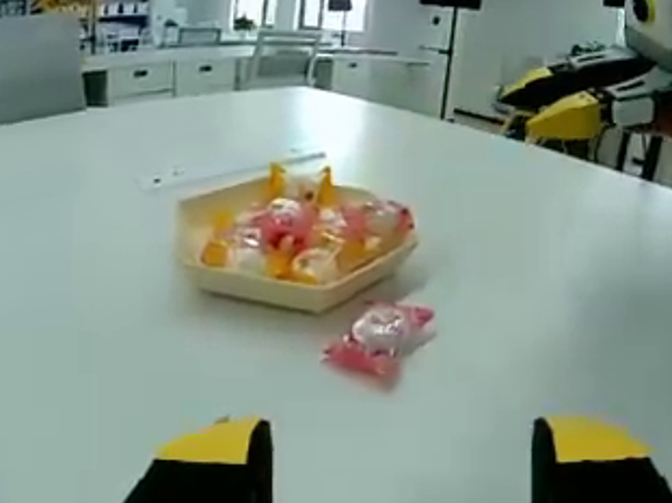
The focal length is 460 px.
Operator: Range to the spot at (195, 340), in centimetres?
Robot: ~29.1 centimetres
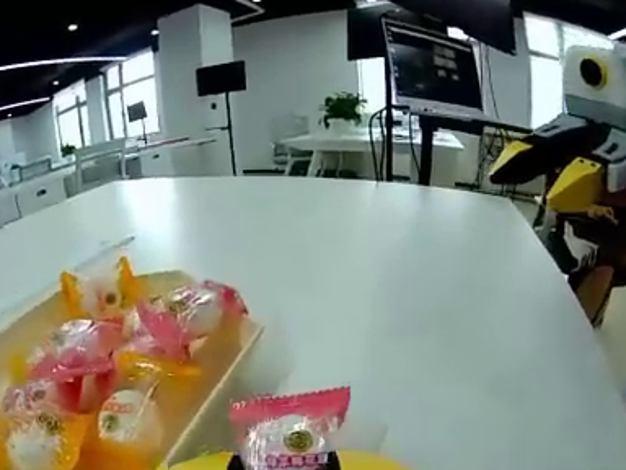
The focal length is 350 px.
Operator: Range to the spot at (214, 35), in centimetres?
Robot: ~383.2 centimetres
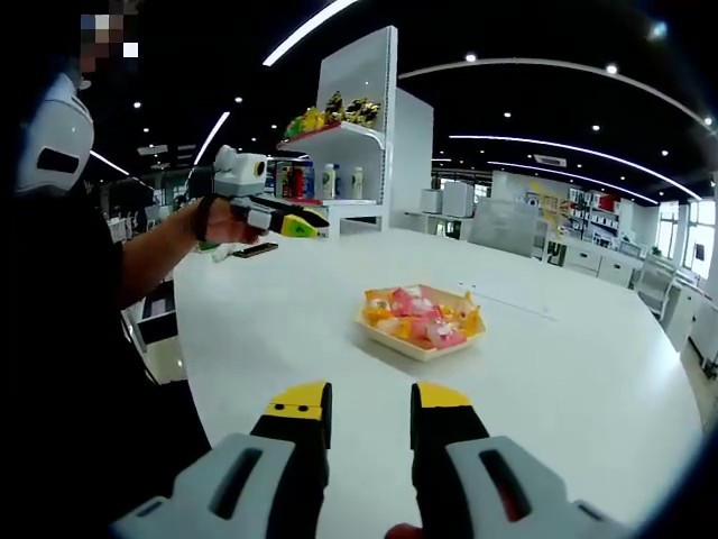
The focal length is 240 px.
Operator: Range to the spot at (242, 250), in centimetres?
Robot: ~76.1 centimetres
